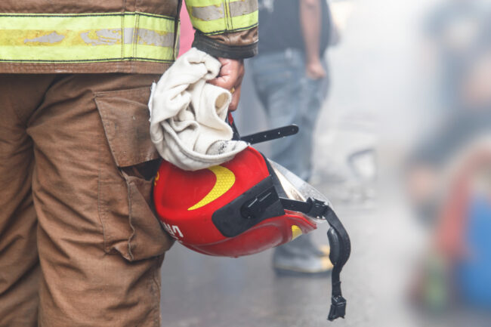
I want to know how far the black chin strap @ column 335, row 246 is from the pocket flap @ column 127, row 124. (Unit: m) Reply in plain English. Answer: As the crow flies, the black chin strap @ column 335, row 246 to the pocket flap @ column 127, row 124 is 0.38 m.
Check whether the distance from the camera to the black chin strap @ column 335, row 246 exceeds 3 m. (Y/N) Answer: N.
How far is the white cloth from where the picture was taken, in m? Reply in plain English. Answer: The white cloth appears at a camera distance of 1.38 m.
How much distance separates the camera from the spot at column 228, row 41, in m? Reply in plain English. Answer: The estimated depth of the spot at column 228, row 41 from the camera is 1.42 m.
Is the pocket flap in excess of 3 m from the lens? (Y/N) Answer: N.
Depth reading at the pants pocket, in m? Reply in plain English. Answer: The distance between the lens and the pants pocket is 1.40 m.
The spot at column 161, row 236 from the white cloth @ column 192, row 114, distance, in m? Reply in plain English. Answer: Straight-line distance, the spot at column 161, row 236 to the white cloth @ column 192, row 114: 0.22 m.
